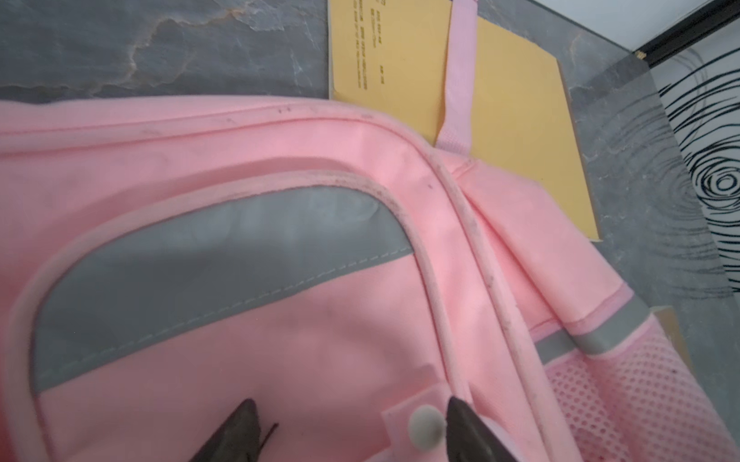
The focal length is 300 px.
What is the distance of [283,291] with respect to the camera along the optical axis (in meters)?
0.11

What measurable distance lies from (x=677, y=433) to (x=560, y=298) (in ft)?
0.19

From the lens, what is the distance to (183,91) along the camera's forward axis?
0.441 feet

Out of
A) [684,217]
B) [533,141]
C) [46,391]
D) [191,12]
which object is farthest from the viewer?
[684,217]

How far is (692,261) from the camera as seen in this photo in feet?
1.24

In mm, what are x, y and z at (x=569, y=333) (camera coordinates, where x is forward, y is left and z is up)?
(140, -89, -43)

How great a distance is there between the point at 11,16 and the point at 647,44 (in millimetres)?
722

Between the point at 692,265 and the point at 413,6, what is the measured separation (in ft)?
1.38

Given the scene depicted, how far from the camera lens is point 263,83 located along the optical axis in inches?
6.12

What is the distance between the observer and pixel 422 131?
19.6cm

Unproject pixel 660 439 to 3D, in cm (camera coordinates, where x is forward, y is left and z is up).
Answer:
(12.3, -11.2, -7.6)

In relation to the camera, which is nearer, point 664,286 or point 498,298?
point 498,298

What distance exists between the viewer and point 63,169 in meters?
0.10

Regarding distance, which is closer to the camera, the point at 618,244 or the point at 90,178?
the point at 90,178

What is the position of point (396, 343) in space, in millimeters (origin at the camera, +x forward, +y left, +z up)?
(115, -10, -40)

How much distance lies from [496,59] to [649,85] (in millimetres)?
359

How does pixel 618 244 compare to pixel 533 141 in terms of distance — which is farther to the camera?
pixel 618 244

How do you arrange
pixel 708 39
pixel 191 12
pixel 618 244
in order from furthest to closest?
pixel 708 39, pixel 618 244, pixel 191 12

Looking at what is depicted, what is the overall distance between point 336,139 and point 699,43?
2.152 ft

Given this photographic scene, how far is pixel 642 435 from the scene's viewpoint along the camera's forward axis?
126 millimetres

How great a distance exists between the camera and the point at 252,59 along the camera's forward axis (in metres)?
0.16

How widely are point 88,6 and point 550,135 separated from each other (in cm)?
31.8

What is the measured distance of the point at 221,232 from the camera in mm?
106
